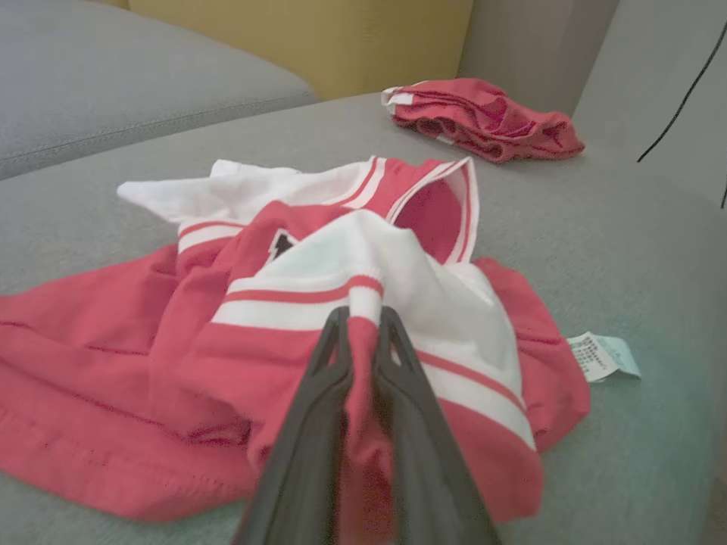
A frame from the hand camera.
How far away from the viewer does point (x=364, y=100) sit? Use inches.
about 19in
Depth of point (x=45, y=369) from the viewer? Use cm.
about 13cm
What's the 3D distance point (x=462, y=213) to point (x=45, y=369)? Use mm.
about 189mm
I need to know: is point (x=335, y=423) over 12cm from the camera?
no
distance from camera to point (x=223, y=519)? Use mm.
about 118mm
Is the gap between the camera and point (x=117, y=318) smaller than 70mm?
no
